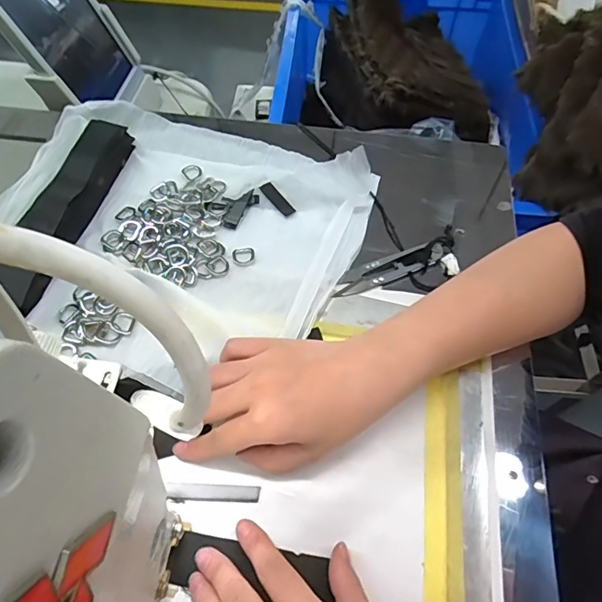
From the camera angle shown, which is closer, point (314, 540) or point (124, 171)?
point (314, 540)

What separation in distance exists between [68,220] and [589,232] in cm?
41.6

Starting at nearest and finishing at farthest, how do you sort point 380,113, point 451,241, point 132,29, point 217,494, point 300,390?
point 300,390
point 217,494
point 451,241
point 380,113
point 132,29

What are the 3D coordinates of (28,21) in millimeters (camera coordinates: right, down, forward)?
(-323, -331, 554)

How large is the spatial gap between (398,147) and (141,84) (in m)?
0.409

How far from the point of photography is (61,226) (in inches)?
15.68

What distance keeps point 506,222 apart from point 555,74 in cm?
20.2

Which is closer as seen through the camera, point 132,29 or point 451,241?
point 451,241

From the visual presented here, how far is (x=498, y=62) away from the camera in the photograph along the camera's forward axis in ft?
2.507

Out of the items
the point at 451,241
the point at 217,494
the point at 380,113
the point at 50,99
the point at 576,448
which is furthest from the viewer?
the point at 380,113

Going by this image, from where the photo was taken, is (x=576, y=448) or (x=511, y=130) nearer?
(x=576, y=448)

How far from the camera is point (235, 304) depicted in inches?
14.58

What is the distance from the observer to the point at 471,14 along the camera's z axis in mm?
820

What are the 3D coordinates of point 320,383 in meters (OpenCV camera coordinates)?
(0.012, 0.049, 0.280)

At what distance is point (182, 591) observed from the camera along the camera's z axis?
282 mm

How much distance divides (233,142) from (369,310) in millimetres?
230

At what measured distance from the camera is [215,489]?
1.017 feet

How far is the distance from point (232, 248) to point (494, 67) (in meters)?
0.627

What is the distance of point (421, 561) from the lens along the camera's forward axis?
0.950ft

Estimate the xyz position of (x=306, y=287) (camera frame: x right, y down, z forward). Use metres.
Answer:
(0.004, -0.011, 0.386)

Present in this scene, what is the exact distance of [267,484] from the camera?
1.020 ft

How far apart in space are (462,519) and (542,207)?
1.226 feet

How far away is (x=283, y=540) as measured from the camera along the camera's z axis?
297 mm
